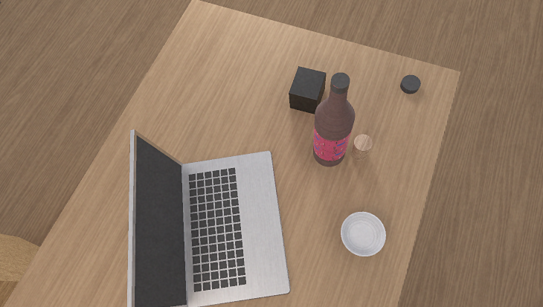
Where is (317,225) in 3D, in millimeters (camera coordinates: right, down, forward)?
(102, 161, 761)

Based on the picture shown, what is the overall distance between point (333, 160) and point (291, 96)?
0.603ft

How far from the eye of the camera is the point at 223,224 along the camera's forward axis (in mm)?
770

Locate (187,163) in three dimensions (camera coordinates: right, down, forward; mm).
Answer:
(-200, 25, 834)

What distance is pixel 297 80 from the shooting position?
0.821 metres

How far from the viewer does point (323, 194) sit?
786 millimetres

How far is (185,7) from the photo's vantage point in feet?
7.199

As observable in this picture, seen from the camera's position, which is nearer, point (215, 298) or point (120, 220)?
point (215, 298)

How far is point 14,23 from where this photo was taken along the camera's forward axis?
2274 mm

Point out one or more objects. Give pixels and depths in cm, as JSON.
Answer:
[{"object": "box", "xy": [307, 90], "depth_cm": 80.9}, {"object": "bottle", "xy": [333, 123], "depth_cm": 62.3}, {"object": "cap", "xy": [410, 84], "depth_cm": 85.2}, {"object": "bowl", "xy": [363, 233], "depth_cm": 74.1}]

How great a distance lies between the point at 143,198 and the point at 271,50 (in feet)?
1.749

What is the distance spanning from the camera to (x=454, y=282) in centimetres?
146.3

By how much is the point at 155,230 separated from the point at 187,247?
13.0cm

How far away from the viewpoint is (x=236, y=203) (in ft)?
2.573

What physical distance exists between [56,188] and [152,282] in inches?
59.27

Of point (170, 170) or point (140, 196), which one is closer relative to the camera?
point (140, 196)

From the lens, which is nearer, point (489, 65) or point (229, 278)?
point (229, 278)

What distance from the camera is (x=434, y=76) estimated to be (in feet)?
2.866
